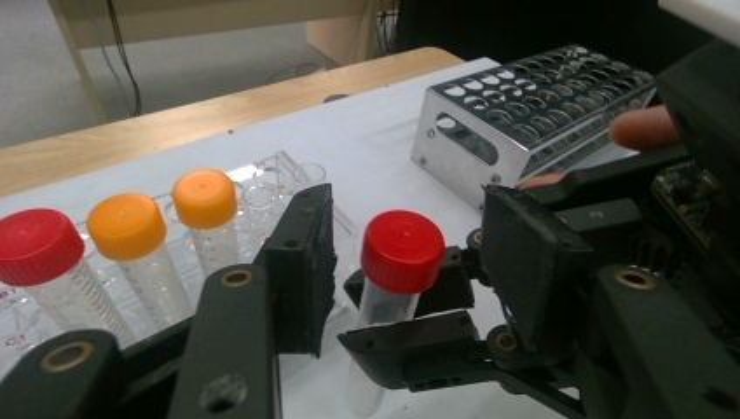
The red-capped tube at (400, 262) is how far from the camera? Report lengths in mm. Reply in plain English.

The distance from the camera to the red-capped tube at (400, 262) is 95 millimetres.

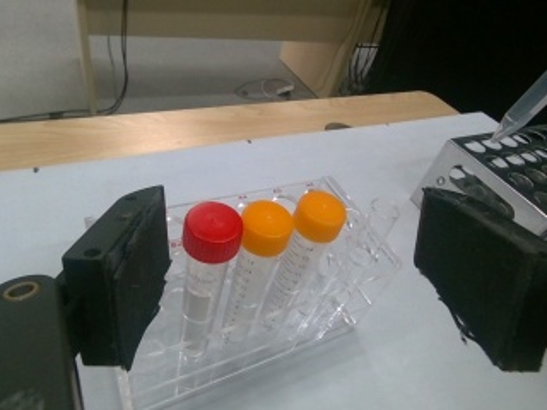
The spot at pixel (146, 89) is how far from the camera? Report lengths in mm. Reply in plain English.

The distance from the camera to the spot at pixel (146, 89) is 1754 millimetres.

